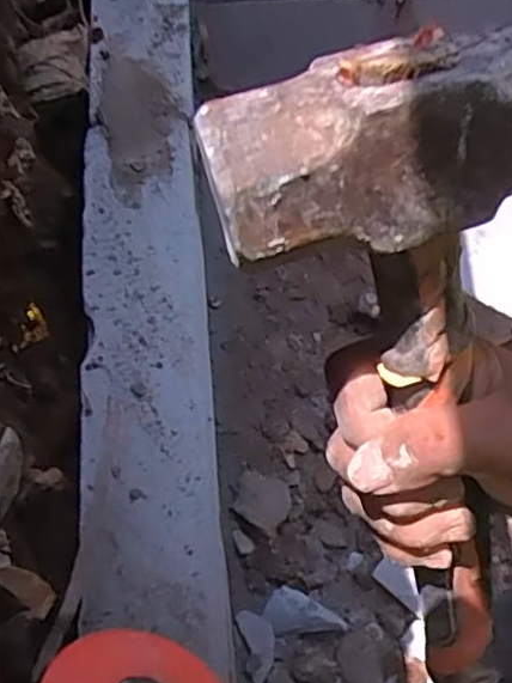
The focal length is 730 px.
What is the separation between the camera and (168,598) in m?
0.548

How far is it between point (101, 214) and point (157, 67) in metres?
0.186

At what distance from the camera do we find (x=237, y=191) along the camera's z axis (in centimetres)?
18.2

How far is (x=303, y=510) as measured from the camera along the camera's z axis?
3.219 ft

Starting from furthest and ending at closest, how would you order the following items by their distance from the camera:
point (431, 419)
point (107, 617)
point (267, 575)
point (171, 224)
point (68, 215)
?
point (267, 575)
point (68, 215)
point (171, 224)
point (107, 617)
point (431, 419)

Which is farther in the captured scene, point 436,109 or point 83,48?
point 83,48

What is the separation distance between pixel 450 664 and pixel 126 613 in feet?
0.928

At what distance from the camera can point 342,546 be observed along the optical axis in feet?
3.251

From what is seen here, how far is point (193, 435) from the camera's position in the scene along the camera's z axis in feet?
1.962

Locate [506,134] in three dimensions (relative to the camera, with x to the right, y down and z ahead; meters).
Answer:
(0.065, -0.054, 0.188)

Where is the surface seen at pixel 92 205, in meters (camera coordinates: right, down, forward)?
(-0.149, -0.125, 0.689)

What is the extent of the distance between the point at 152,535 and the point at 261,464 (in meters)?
0.440

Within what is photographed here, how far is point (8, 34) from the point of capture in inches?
26.43

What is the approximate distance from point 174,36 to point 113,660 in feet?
2.136

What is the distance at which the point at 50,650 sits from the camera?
442mm

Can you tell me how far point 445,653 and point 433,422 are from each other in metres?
0.158

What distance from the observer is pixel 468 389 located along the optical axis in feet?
0.828

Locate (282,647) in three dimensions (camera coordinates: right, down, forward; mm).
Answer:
(33, 375, 885)

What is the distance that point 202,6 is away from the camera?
1.042 metres

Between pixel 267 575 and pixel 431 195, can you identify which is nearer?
pixel 431 195

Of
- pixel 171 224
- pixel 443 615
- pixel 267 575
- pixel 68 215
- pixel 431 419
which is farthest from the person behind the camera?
pixel 267 575

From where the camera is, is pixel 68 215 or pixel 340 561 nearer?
pixel 68 215

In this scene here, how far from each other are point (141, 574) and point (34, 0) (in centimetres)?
56.0
